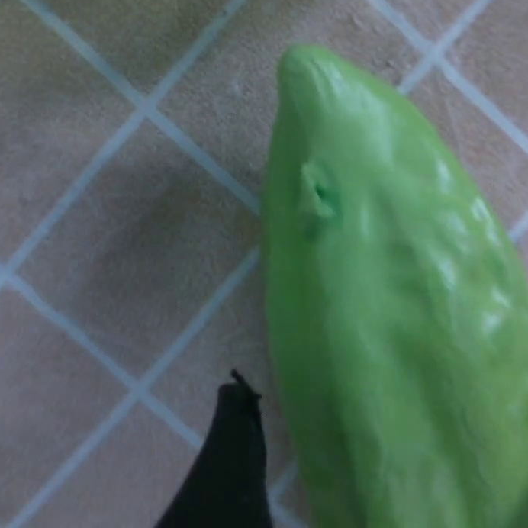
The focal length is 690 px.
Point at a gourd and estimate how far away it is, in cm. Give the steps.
Pixel: (385, 321)
Opposite edges: (267, 320), (523, 268)
Apparent size = √((523 − 267)² + (320 − 268)²) = 261 px
Actual size ≈ 4.3 cm
Distance = focal length × actual size ÷ apparent size = 690 × 4.3 ÷ 261 = 11.4 cm
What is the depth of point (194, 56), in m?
0.147
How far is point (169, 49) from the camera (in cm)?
14.7
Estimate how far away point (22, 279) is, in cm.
15.3
